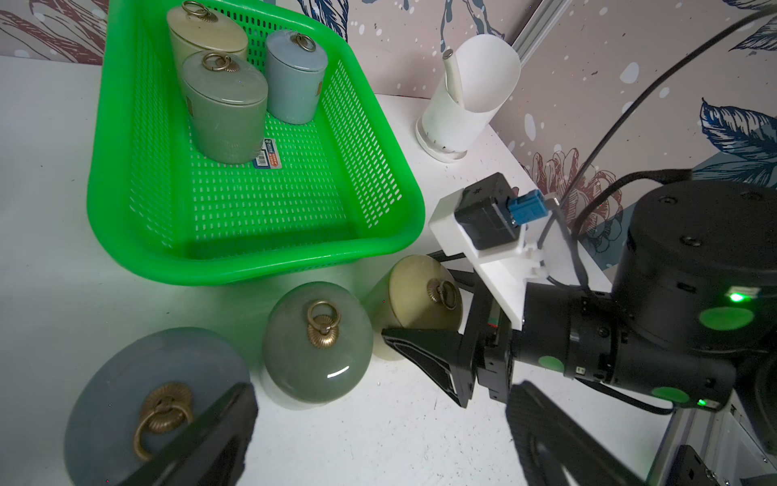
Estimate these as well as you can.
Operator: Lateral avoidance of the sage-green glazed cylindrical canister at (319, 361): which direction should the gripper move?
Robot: Right.
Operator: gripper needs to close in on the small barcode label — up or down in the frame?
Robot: Up.
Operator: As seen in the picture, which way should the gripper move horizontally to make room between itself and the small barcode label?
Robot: Right.
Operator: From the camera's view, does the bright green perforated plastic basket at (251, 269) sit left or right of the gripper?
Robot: Left.
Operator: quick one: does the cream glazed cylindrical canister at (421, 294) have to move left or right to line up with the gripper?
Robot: Left.
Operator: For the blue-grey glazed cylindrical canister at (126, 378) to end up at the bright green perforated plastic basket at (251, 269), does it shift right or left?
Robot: Right.
